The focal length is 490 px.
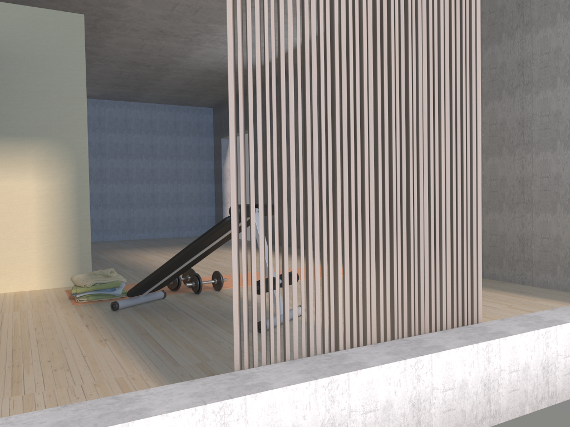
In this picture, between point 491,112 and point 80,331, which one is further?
point 491,112

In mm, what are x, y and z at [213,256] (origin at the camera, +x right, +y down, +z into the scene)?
(-978, 590, 6748)

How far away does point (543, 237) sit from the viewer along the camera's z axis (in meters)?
4.06

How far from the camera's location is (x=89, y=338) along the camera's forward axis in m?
2.82

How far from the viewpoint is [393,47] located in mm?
1781

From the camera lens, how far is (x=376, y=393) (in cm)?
151

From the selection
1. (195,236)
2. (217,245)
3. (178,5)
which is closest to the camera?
(217,245)

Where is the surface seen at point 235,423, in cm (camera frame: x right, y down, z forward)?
(-13, 55, 129)

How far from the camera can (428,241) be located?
6.18ft

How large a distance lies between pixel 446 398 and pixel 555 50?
11.1 feet

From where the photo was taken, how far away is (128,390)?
2.04 m

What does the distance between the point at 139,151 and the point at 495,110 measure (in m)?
7.35

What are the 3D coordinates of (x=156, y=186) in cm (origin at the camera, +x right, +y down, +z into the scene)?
(-265, -56, 1015)

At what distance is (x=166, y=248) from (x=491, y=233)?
5.22 m

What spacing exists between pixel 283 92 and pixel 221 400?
3.06 ft

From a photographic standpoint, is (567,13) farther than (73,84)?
No

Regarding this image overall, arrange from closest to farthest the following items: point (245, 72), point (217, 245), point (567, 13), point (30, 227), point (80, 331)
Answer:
point (80, 331) → point (217, 245) → point (567, 13) → point (30, 227) → point (245, 72)

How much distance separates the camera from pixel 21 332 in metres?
2.97

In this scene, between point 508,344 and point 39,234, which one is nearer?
point 508,344

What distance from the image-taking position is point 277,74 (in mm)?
7925

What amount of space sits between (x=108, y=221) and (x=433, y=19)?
29.1ft

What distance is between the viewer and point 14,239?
14.2 feet

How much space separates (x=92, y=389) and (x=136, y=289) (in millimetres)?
1465
